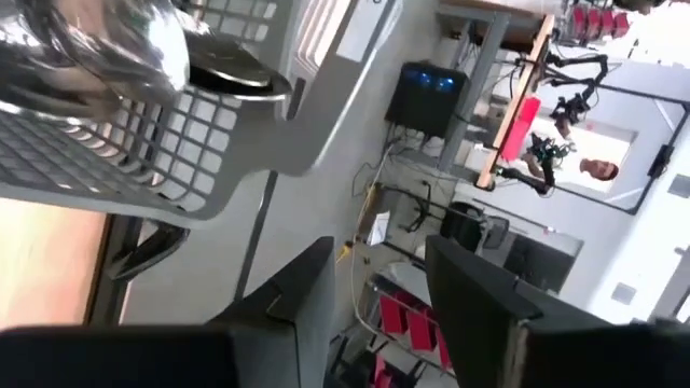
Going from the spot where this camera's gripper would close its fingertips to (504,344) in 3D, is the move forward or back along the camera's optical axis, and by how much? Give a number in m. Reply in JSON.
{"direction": "back", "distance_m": 0.048}

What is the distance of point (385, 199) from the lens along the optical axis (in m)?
3.147

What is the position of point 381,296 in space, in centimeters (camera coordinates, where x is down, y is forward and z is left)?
(116.2, 394.9, -41.2)

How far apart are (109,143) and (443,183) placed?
420.7 centimetres

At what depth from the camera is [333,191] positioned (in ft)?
8.247

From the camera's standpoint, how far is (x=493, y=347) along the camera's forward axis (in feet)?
0.211

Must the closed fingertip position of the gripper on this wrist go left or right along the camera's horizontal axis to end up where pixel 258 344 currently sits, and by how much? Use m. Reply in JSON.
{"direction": "left", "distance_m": 0.020}

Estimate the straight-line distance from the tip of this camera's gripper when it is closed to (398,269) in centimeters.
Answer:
406.0

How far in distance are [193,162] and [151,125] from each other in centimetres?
4.3

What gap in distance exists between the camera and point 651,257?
140.75 inches

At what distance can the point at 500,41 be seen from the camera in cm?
273.4

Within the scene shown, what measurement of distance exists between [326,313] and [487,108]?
3.403m

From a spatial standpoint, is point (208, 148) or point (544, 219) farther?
point (544, 219)

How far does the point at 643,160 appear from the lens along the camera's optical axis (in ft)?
10.444

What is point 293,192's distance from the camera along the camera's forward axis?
2088mm

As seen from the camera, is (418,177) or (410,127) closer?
(410,127)

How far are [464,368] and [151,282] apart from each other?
162.9 centimetres

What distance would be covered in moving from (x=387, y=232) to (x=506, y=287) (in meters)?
3.504

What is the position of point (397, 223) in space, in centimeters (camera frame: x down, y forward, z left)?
(31.5, 372.0, -55.8)

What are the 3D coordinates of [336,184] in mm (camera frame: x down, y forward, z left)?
(-65, 2511, 55)

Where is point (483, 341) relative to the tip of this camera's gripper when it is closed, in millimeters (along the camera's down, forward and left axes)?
(10, -41, -17)

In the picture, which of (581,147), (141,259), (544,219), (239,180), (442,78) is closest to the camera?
(239,180)

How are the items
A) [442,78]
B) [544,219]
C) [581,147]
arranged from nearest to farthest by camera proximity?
[442,78] → [581,147] → [544,219]

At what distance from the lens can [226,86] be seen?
0.142 metres

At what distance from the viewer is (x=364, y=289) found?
12.939 feet

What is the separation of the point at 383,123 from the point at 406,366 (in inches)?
112.48
